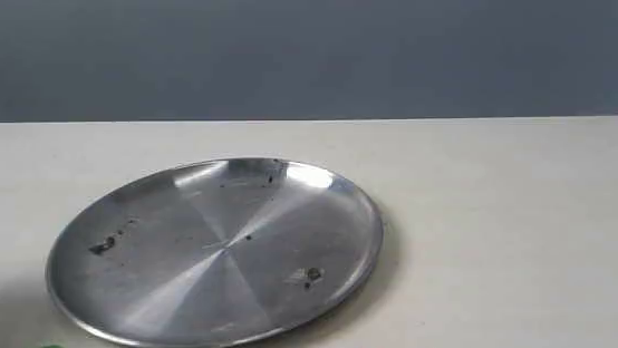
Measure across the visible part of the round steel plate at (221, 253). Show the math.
Real span ≈ 25.3 cm
Edges: (49, 287), (381, 221)
Span in pixels = √((381 − 49)² + (287 − 221)²) = 338 px
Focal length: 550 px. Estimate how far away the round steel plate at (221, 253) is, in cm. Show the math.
Distance from the camera = focal length × real span / span in pixels = 550 × 25.3 / 338 = 41.2 cm
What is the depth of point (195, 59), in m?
0.827
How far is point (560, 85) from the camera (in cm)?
82.7
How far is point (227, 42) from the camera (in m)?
0.803
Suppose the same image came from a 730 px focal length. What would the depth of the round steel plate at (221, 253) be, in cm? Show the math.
Distance from the camera = focal length × real span / span in pixels = 730 × 25.3 / 338 = 54.6 cm
